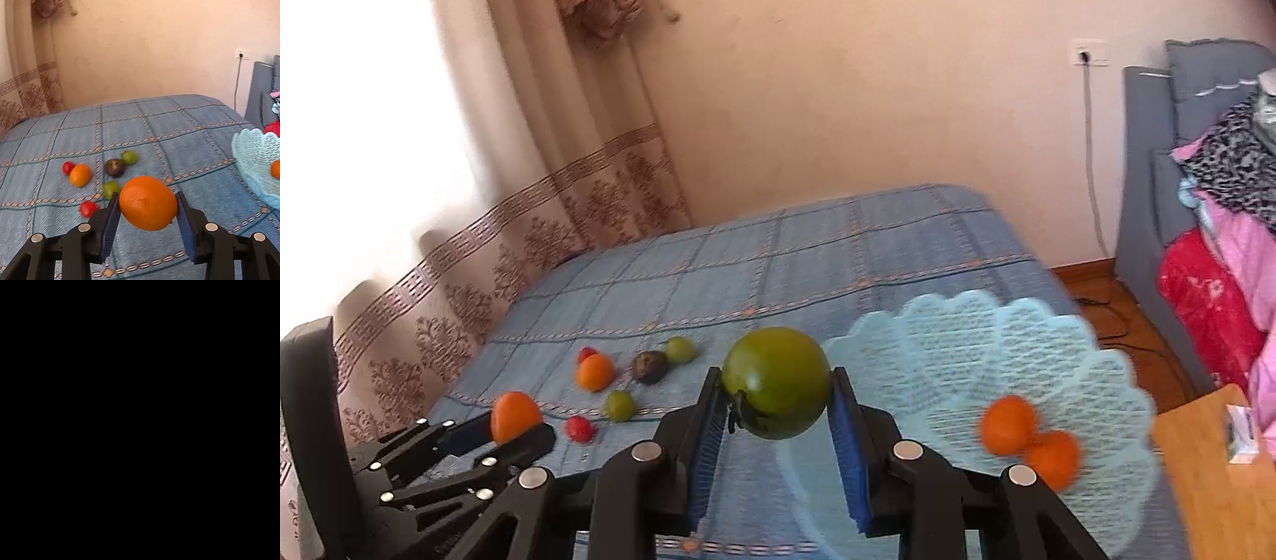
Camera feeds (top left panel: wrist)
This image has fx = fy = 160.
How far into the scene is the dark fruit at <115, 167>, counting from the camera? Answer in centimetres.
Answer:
28.1cm.
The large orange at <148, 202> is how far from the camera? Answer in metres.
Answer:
0.098m.
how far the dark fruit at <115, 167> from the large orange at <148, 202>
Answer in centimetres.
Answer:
19.2cm.
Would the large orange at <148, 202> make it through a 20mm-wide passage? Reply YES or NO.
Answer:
NO.
